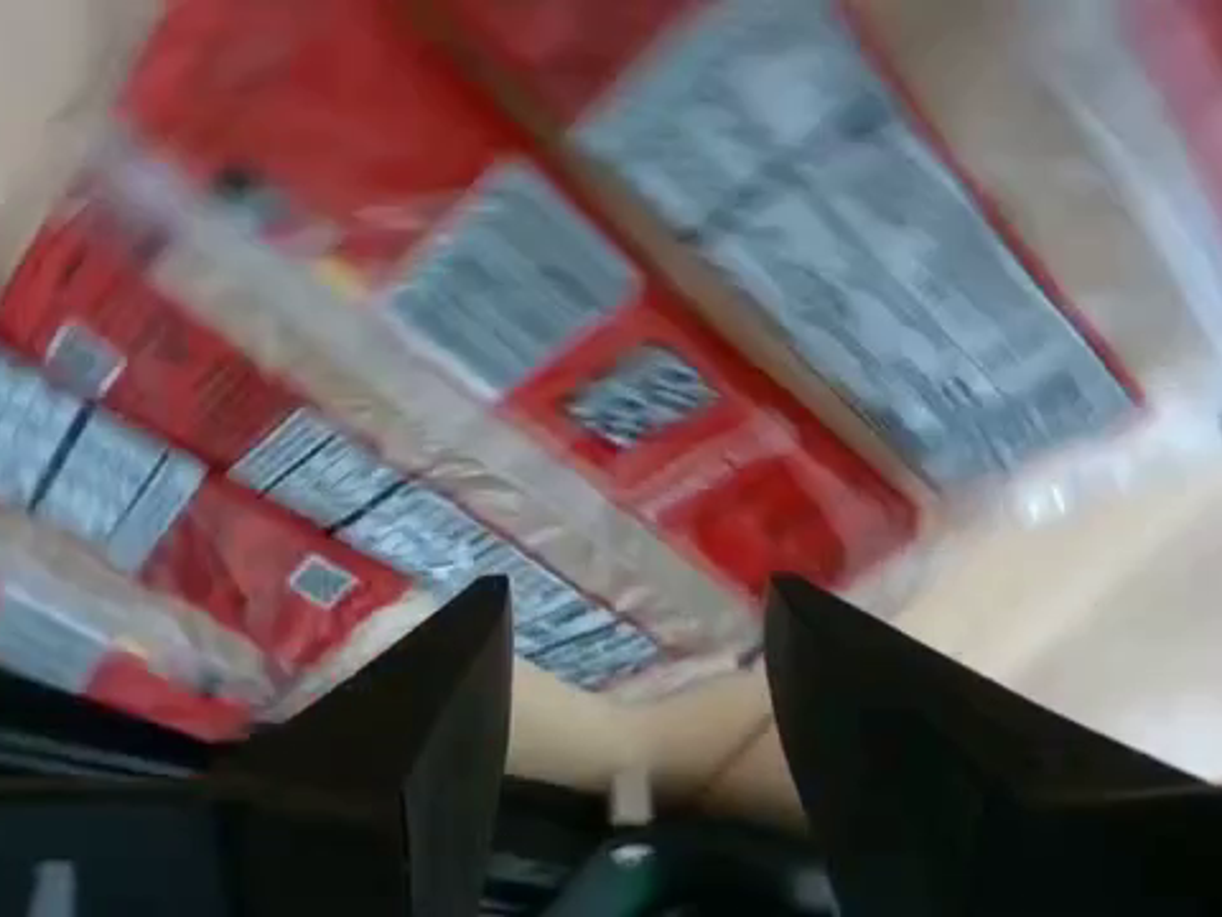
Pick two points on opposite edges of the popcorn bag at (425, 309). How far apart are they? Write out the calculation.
Actual span ≈ 16.9 cm
Endpoints: (120, 127), (865, 572)
Span in pixels = √((865 - 120)² + (572 - 127)²) = 868 px
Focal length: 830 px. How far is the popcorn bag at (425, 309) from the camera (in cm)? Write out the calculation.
Depth = focal length · actual span / span in pixels = 830 · 16.9 / 868 = 16.2 cm
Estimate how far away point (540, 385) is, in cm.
15.0
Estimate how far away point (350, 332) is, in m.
0.145
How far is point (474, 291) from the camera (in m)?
0.137
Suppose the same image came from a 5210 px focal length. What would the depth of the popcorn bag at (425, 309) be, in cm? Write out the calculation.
Depth = focal length · actual span / span in pixels = 5210 · 16.9 / 868 = 101.4 cm
